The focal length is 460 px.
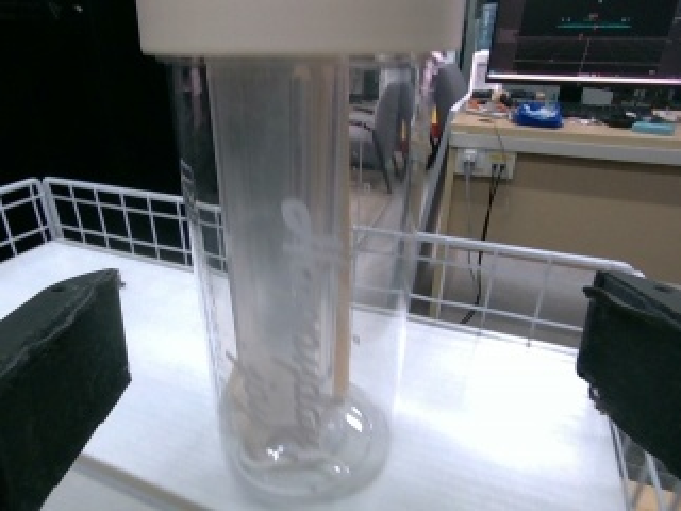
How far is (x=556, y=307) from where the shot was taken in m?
2.025

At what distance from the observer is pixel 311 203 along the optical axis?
4.56 inches

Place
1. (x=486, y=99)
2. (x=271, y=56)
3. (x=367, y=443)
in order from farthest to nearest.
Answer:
(x=486, y=99)
(x=367, y=443)
(x=271, y=56)

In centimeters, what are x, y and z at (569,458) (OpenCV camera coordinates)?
(8.9, 7.9, 18.5)

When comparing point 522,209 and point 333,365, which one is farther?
point 522,209

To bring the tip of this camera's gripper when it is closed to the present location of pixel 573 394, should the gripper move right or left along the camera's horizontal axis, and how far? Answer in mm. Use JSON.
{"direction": "right", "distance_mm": 105}

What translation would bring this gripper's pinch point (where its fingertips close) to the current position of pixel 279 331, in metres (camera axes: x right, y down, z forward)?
(-0.019, 0.013, 0.021)

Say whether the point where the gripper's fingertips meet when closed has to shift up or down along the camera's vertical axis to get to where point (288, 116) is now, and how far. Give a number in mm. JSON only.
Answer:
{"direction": "up", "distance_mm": 41}

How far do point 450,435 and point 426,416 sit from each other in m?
0.013

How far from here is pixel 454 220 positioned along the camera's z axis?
1.632 m

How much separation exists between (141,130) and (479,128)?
3.281ft

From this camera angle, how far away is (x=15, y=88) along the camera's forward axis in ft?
3.397

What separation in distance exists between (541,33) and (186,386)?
1.840 m

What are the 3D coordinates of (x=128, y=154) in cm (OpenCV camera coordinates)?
(-58.2, -27.7, 123.0)

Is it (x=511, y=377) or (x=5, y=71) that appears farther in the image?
(x=5, y=71)

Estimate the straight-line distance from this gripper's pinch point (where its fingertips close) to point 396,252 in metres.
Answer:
0.028

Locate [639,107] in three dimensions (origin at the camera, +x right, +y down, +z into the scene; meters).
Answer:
(1.017, -0.505, 1.636)

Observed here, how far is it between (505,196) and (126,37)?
120.2cm

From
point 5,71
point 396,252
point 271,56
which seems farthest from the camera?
point 5,71

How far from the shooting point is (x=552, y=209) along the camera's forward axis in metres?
1.492

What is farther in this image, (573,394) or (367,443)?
(573,394)

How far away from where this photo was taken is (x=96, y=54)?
1094 millimetres

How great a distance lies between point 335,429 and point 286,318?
48 mm

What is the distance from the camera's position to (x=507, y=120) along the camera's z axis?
1521 mm

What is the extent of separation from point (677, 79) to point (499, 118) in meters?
0.606

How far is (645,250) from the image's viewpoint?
4.731ft

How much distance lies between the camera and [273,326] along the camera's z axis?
5.22 inches
